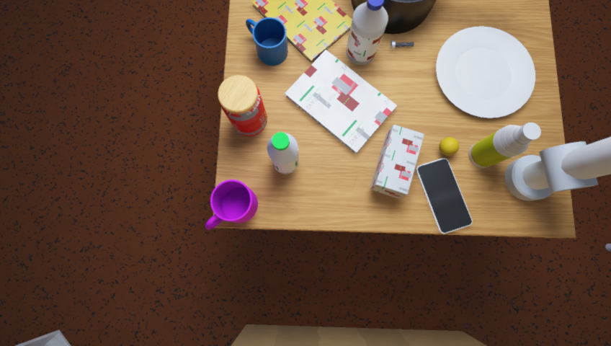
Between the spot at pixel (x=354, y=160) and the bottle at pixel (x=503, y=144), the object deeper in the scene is the spot at pixel (x=354, y=160).
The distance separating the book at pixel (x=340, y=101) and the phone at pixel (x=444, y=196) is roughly 30.2 centimeters.
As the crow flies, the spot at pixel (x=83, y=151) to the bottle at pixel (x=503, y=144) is 146.9 centimeters.
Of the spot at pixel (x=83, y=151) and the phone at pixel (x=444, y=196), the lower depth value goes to the phone at pixel (x=444, y=196).
